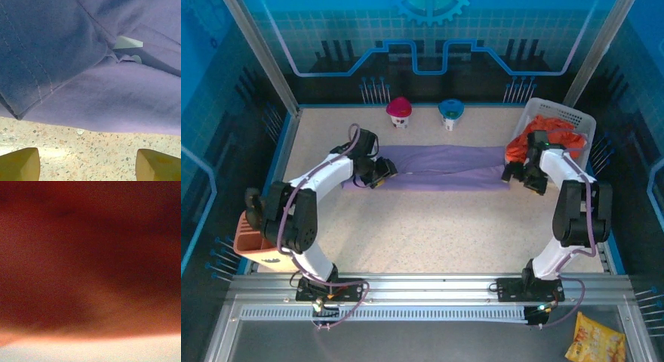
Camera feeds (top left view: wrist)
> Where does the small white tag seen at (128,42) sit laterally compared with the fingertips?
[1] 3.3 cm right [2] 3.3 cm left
[1]
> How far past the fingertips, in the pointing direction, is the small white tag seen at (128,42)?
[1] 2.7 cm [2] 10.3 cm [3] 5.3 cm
[2]
